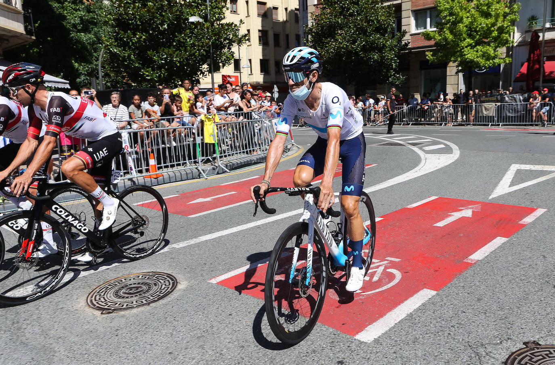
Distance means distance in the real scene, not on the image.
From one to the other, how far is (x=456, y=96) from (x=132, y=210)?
24.2 meters

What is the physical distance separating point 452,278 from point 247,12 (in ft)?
173

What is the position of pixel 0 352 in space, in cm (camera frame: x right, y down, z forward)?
(-195, 120, 314)

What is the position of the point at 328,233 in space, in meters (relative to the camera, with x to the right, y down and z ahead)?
(0.40, 0.40, 3.52)

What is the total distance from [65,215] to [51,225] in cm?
33

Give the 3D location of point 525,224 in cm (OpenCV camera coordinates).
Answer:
(318, 53, 570)

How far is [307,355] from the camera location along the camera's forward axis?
2.97m

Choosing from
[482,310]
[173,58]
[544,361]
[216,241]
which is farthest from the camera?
[173,58]

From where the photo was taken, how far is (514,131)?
1880 centimetres

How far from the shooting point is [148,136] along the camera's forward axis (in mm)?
10078

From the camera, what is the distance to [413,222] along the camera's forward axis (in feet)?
19.5

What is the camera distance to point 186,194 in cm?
869

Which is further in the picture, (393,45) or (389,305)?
(393,45)

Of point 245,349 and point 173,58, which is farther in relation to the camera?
point 173,58

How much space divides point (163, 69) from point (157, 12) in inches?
116

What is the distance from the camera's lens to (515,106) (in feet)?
70.7

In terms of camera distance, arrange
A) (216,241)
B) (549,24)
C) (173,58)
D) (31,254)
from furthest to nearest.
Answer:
1. (549,24)
2. (173,58)
3. (216,241)
4. (31,254)

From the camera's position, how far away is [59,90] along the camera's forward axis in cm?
2356

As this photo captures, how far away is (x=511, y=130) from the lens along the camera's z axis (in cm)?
1972

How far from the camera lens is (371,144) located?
1588 centimetres

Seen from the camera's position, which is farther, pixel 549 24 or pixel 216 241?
pixel 549 24

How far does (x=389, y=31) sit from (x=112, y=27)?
20957 millimetres

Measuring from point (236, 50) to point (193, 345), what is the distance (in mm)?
52980
